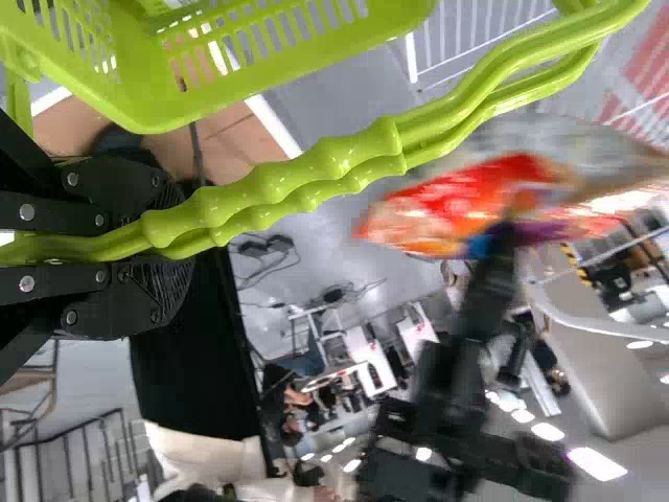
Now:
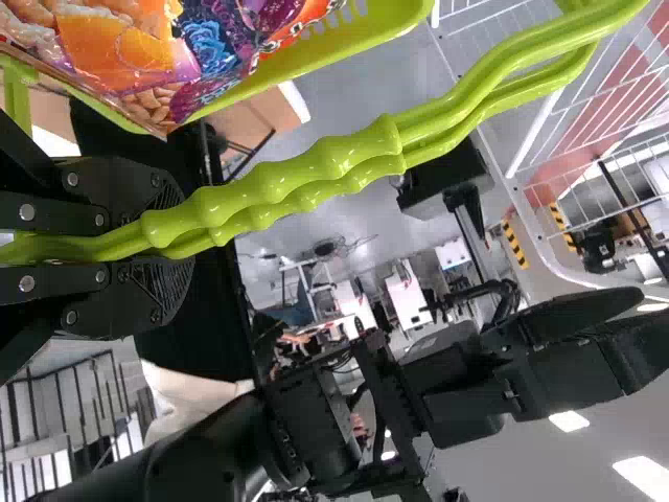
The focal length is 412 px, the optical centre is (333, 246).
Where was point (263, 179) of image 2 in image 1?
moved
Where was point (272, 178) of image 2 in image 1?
moved
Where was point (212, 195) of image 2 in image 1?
moved
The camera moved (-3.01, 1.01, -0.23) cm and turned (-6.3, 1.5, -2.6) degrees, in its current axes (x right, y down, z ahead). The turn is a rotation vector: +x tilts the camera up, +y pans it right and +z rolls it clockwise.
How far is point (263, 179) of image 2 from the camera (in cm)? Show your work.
Match in image 1: it moved, so can't triangulate
Depth ≈ 13.6 cm
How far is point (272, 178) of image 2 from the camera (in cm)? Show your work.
Match in image 1: it moved, so can't triangulate
Depth ≈ 13.6 cm
